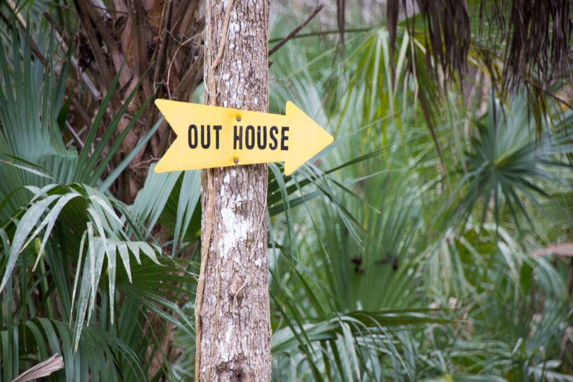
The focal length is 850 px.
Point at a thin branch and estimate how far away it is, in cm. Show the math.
Location: (295, 30)
Endpoints: (268, 55), (323, 5)
Size in pixels = √((323 - 268)² + (55 - 5)²) = 74 px
Actual size ≈ 17.0 cm
Depth = focal length × actual size / size in pixels = 850 × 17.0 / 74 = 195.3 cm
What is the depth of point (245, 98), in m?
1.393
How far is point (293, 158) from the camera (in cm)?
144.3
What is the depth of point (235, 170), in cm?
138.0
